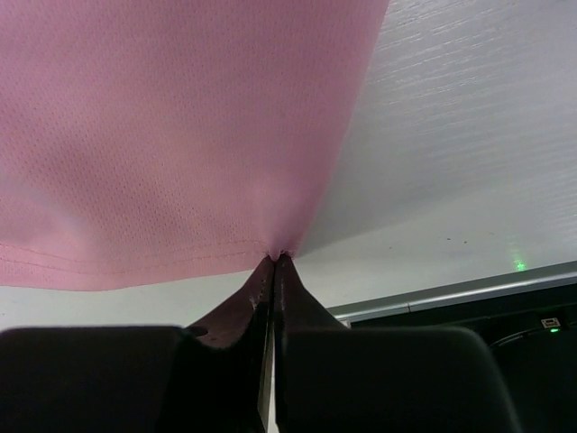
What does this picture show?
It shows a dark gripper at the corner of a pink cloth on a pale surface.
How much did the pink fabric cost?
The photo gives no way to tell what it cost.
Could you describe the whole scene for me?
A dark two-fingered gripper reaches in from the bottom of the photo and meets the corner of a pink piece of fabric with a stitched edge. The fabric lies over a pale, whitish surface that ends in a metallic-looking edge. Beyond that edge at the lower right it is dark, and a small green glow shows on the pale surface nearby.
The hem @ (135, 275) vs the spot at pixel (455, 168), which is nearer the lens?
the spot at pixel (455, 168)
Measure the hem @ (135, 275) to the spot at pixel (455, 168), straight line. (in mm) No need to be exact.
roughly 126 millimetres
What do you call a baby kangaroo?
A baby kangaroo is called a joey.
